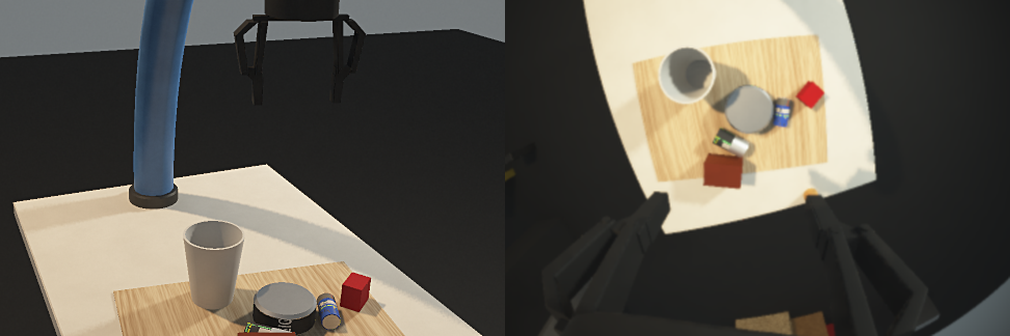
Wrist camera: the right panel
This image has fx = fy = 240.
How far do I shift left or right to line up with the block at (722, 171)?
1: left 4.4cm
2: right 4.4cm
1
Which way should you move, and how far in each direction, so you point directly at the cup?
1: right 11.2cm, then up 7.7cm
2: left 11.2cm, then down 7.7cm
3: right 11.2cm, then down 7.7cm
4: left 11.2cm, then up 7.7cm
4
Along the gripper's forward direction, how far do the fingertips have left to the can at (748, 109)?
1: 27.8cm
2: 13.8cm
1
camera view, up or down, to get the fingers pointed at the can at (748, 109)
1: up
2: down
1
